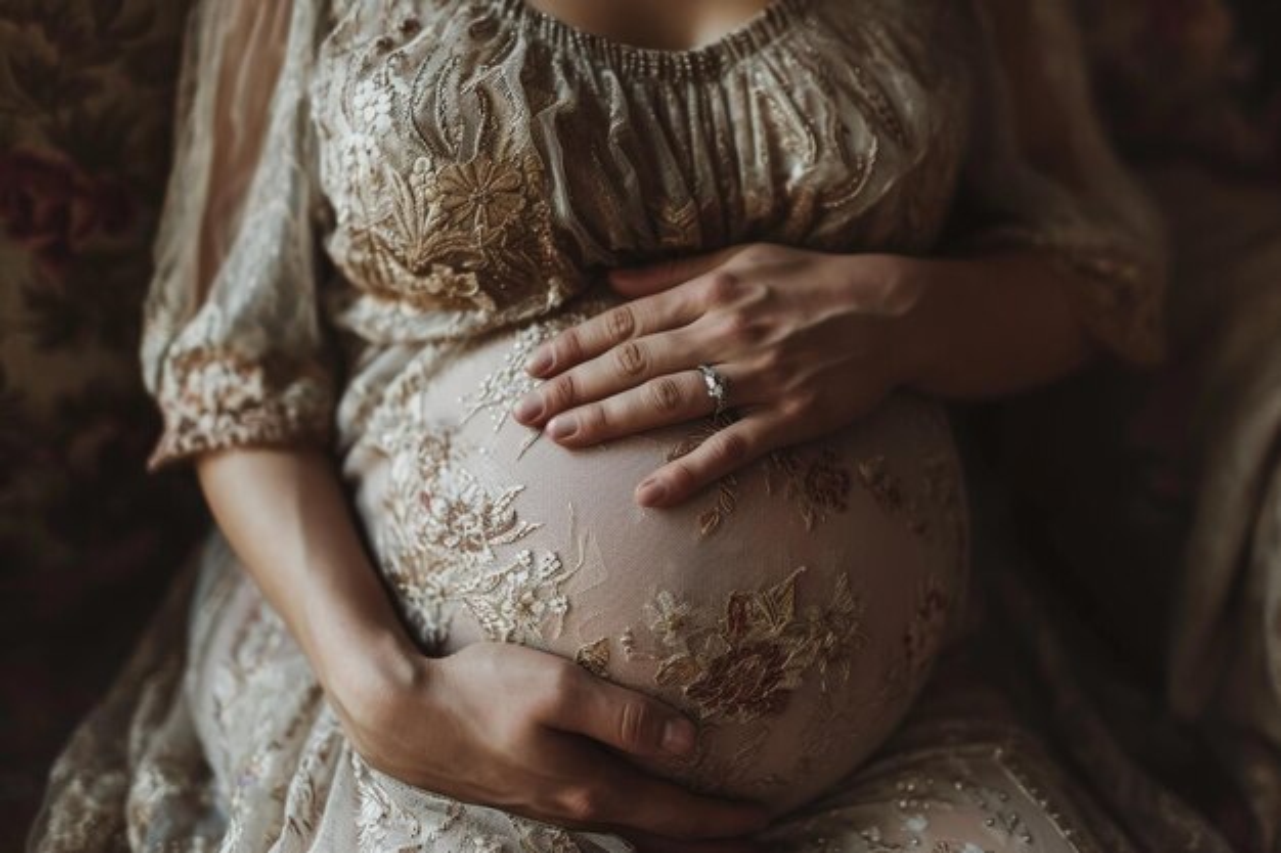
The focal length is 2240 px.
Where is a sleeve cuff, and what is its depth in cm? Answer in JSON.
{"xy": [240, 406], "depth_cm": 130.7}
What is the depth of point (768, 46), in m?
1.295
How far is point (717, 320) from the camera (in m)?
1.268
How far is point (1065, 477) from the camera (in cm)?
163.9
